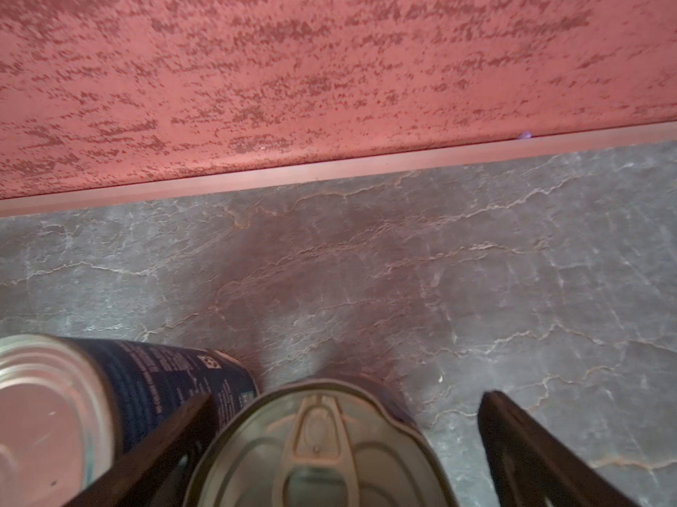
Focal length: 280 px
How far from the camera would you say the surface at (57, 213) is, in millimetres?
256 mm

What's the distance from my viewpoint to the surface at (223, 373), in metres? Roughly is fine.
0.15 m

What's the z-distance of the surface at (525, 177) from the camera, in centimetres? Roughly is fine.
21 cm

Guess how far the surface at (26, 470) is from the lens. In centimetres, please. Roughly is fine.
8 cm

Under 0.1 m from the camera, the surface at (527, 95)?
no

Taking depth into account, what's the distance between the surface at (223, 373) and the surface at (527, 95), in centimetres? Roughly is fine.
27 cm

